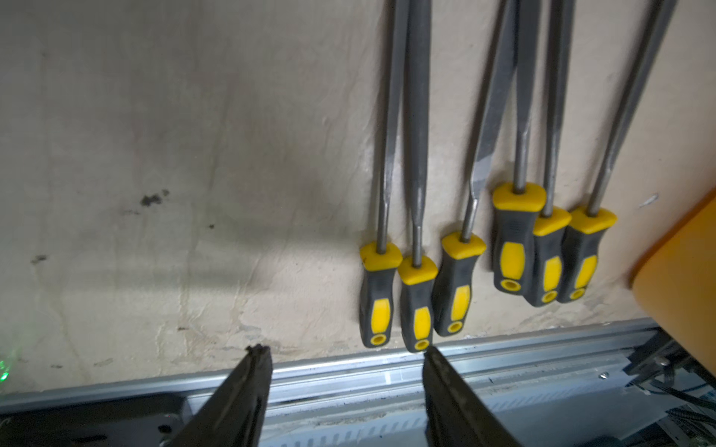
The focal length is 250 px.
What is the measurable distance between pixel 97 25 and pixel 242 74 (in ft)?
0.101

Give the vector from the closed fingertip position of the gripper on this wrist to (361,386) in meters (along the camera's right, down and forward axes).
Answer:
(0.009, 0.061, 0.081)

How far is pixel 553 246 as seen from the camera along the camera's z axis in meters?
0.113

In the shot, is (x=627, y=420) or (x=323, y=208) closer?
(x=323, y=208)

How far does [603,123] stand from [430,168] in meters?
0.071

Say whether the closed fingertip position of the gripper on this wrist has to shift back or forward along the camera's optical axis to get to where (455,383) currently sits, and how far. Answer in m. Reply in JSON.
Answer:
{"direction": "back", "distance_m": 0.021}

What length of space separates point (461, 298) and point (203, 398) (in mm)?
155

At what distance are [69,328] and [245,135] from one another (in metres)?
0.109

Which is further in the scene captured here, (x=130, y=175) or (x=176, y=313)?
(x=176, y=313)

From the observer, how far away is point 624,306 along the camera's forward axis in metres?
0.190

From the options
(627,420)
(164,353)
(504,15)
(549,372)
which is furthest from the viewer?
(627,420)

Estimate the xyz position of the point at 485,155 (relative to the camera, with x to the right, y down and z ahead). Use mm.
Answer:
(49, -21, 90)

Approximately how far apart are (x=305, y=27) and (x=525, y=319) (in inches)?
8.04

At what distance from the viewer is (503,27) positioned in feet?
0.234

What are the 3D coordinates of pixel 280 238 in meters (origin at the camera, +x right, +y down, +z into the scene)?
(-0.026, 0.007, 0.097)

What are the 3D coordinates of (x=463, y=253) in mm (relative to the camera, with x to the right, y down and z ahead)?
(49, 14, 105)

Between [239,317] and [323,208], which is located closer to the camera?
[323,208]

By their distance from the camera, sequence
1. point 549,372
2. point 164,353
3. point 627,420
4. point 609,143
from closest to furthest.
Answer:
point 609,143 < point 164,353 < point 549,372 < point 627,420

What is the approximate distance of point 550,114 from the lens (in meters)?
0.088

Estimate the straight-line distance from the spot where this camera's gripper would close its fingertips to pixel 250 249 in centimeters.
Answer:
5.4

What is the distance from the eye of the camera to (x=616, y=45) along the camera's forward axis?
8.1 cm

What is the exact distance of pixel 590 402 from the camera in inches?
12.00

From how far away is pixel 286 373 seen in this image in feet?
0.489

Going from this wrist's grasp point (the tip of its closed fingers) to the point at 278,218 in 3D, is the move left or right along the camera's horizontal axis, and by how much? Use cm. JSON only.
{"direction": "left", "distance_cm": 2.5}

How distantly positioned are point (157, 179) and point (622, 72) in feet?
0.518

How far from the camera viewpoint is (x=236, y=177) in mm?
81

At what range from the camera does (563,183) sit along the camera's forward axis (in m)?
0.110
